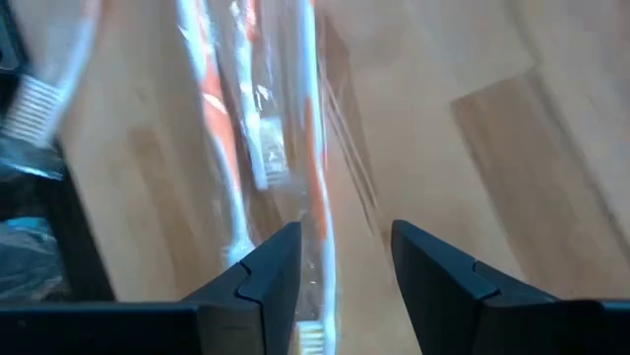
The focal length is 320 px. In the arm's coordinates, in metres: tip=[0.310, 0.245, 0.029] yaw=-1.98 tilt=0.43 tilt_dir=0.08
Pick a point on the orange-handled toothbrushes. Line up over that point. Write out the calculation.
Orange-handled toothbrushes: pixel (314, 187)
Spot straight below the gripper: (360, 220)
Error right in the image ≈ -0.020 m
Error up in the image ≈ 0.014 m
Image right, in the arm's axes = (cos(yaw), sin(yaw)) = (cos(-1.98), sin(-1.98)) = (-0.398, -0.917)
Image up, in the arm's axes = (-sin(yaw), cos(yaw)) = (0.917, -0.398)
Move = error right × image right + error up × image up = -0.020 × (-0.398, -0.917) + 0.014 × (0.917, -0.398) = (0.021, 0.013) m
Goal = tip + move = (0.310, 0.245) + (0.021, 0.013) = (0.331, 0.258) m
Distance to move = √(0.021² + 0.013²) = 0.025 m
Already lined up (within 0.02 m)? 0.025 ≥ 0.02, so no
